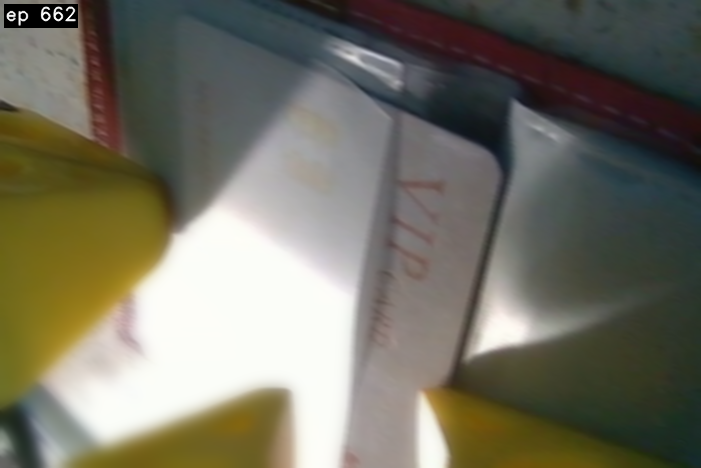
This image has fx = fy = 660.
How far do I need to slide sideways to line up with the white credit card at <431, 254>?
0.9 cm right
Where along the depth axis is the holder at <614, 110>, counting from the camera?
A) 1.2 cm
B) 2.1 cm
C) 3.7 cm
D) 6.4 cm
D
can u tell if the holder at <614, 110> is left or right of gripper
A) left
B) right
B
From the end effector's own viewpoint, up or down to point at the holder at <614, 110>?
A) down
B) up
B
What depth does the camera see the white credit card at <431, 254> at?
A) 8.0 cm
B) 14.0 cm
A
